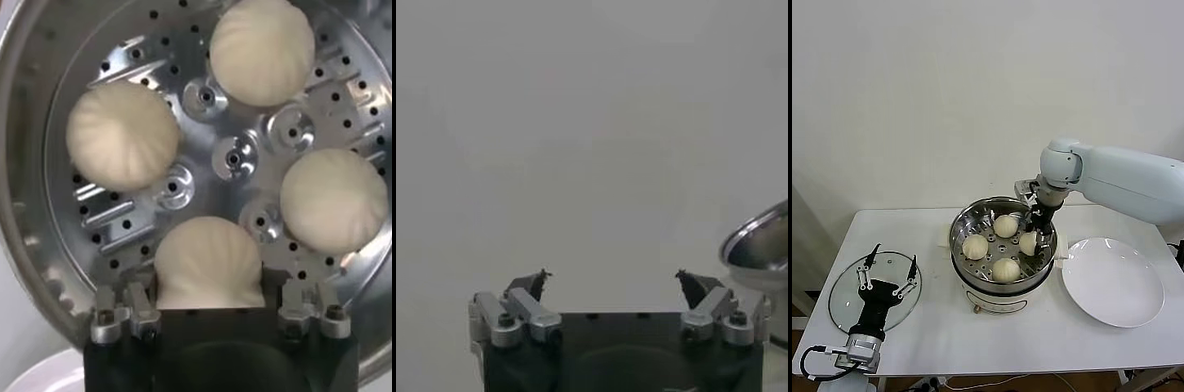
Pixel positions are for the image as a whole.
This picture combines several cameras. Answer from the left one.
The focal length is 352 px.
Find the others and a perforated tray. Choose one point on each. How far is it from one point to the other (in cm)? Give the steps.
Others: at (123, 135), depth ≈ 21.8 cm
Perforated tray: at (231, 160), depth ≈ 26.6 cm
Difference in the image plane ≈ 7.2 cm
Depth difference = 26.6 - 21.8 = 4.8 cm
Total distance = sqrt(difference in the image plane^2 + depth difference^2) = sqrt(7.2^2 + 4.8^2) = 8.7 cm
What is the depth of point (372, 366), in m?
0.20
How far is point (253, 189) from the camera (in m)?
0.27
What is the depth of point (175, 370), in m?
0.13
